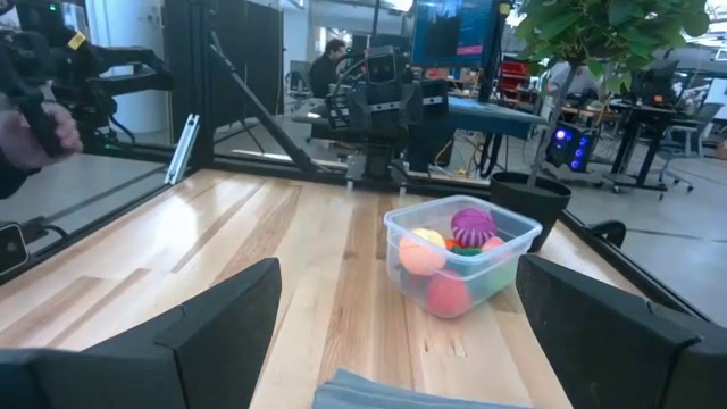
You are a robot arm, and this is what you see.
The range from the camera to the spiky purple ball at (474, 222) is 18.0 inches.
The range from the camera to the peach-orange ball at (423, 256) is 14.5 inches.
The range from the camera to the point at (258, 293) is 3.5 inches.
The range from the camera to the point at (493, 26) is 38.6 inches.
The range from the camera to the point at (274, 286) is 3.9 inches.
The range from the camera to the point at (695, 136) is 182.9 inches.
